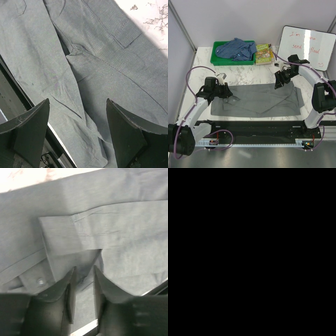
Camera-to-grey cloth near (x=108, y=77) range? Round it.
9 inches
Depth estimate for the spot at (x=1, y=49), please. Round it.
13 inches
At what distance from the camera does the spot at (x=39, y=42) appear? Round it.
10 inches
